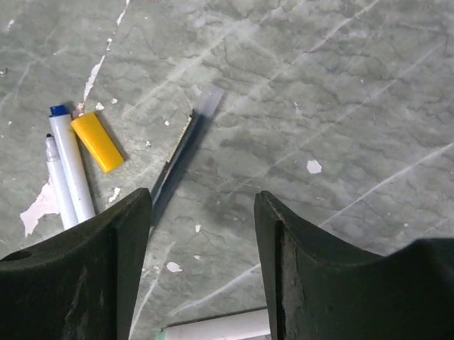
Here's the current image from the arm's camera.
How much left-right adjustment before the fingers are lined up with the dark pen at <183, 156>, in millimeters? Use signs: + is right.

-10

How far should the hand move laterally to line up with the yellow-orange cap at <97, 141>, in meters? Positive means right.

-0.052

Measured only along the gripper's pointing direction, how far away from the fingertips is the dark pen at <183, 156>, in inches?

1.0

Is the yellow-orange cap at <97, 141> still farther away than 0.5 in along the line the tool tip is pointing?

Yes.

